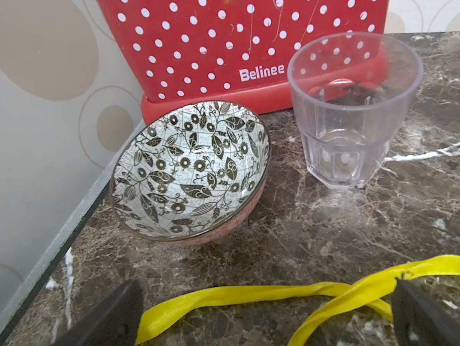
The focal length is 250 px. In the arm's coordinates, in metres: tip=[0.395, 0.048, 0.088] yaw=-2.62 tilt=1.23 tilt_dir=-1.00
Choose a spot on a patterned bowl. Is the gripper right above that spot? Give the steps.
Patterned bowl: at (191, 167)
Where the gripper would land: (286, 336)
Offset right in the image ≈ -0.079 m
Offset up in the image ≈ 0.120 m
Image right, in the arm's axes = (cos(yaw), sin(yaw)) = (cos(-2.62), sin(-2.62)) = (-0.867, -0.498)
Image up, in the arm's axes = (-sin(yaw), cos(yaw)) = (0.498, -0.867)
Move = offset right × image right + offset up × image up = -0.079 × (-0.867, -0.498) + 0.120 × (0.498, -0.867) = (0.128, -0.065) m
New position = tip + move = (0.395, 0.048) + (0.128, -0.065) = (0.523, -0.017) m
Length of the move = √(0.128² + (-0.065)²) = 0.144 m
Lined up (within 0.02 m)? 0.144 ≥ 0.02, so no
